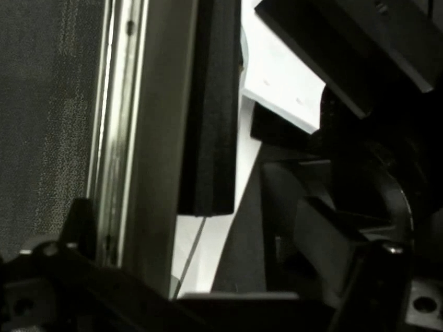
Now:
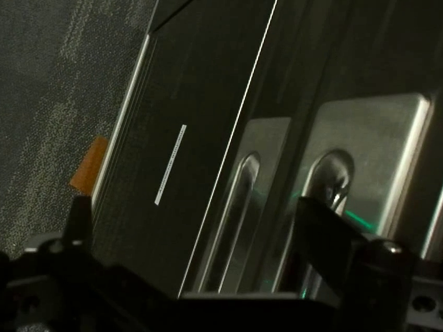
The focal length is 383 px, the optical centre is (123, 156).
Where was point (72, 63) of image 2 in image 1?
[72, 58]
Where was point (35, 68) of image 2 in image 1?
[38, 70]
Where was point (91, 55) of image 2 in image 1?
[88, 46]
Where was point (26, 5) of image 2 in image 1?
[16, 12]
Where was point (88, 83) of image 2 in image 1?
[91, 73]
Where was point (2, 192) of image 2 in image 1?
[34, 195]
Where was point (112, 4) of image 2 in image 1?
out of view
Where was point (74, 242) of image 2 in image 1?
on the gripper
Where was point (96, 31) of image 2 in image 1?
[88, 22]
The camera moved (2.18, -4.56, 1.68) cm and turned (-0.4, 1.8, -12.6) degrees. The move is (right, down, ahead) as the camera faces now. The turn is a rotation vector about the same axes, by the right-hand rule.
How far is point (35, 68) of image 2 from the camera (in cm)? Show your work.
In image 1: (38, 70)
Lens distortion: small
Corrected for the turn = (38, 70) rotated by (0.4, -1.8, 12.6) degrees = (47, 49)
Shift in y = 49 - 68 = -19 px
Pixels from centre = 49 - 156 = -107 px
Depth = (focal length * move down - pixels from centre * move ahead) / shift = (383 * (-4.56) - (-107) * 1.68) / (-19) = (-1746.48 - (-179.76)) / (-19) = -1566.72 / (-19) = 82.5 cm
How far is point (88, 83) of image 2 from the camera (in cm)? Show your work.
In image 1: (91, 73)
Lens distortion: small
Corrected for the turn = (91, 73) rotated by (0.4, -1.8, 12.6) degrees = (98, 64)
Shift in y = 64 - 83 = -19 px
Pixels from centre = 64 - 156 = -92 px
Depth = (focal length * move down - pixels from centre * move ahead) / shift = (383 * (-4.56) - (-92) * 1.68) / (-19) = (-1746.48 - (-154.56)) / (-19) = -1591.92 / (-19) = 83.8 cm
